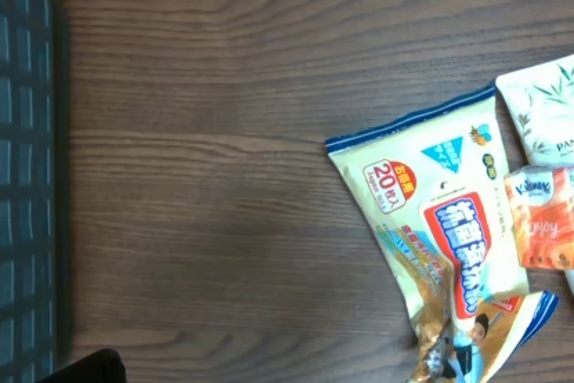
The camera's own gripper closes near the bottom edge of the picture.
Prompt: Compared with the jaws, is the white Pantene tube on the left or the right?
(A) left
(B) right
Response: (B)

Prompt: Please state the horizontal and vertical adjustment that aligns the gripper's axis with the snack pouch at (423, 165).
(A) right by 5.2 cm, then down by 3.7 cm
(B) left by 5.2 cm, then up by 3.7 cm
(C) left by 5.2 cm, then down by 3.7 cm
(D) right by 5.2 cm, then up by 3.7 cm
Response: (A)

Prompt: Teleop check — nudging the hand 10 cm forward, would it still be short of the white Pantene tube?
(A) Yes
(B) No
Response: (A)

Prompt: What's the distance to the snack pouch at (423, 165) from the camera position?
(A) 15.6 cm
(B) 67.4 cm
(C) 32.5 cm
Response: (C)

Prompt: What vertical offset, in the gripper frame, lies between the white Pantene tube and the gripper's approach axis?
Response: up by 0.7 cm

